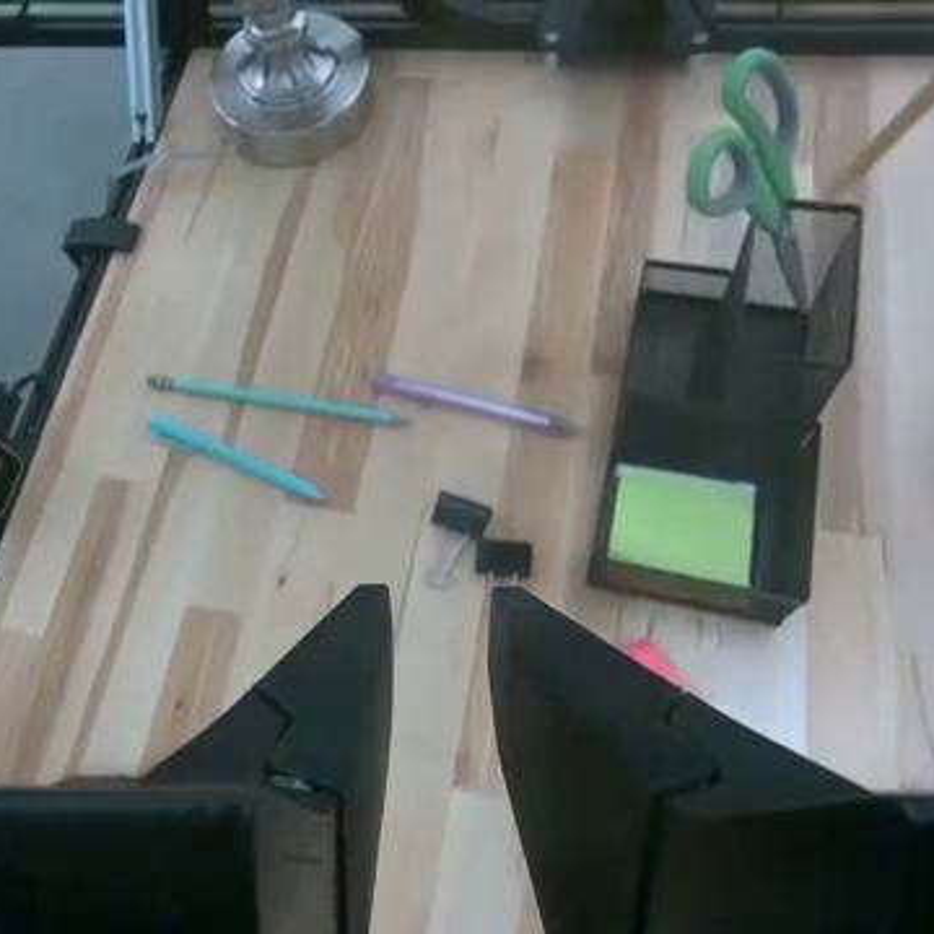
Q: Please report the distance between the lens and the green-handled scissors. In inches, please. Round it.
A: 16 inches
Q: For the green-handled scissors, what's the left/right correction for the gripper? In inches, please. Round it.
A: Right: 7 inches
Q: Which side of the fingers is the black organizer at (740, 351) on, and how far over? In inches, please. Round it.
A: Right: 8 inches
